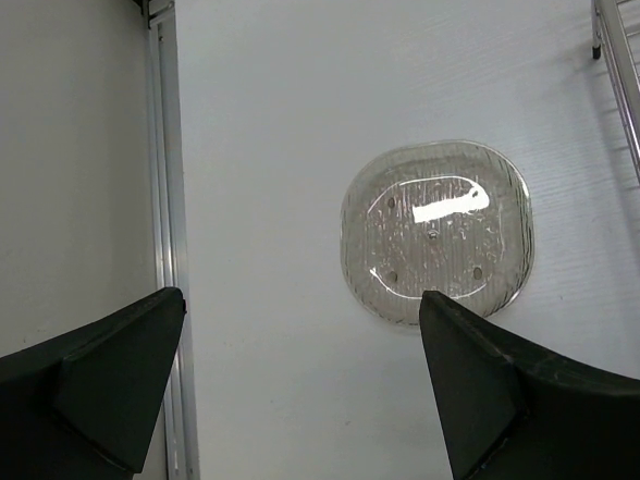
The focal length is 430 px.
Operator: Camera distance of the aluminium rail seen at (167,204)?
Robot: Approximately 502 millimetres
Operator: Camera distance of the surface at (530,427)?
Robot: Approximately 71 millimetres
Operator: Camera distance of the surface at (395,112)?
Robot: Approximately 376 millimetres
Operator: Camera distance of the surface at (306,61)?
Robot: Approximately 424 millimetres
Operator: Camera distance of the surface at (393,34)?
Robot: Approximately 391 millimetres
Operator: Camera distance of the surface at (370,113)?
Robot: Approximately 386 millimetres
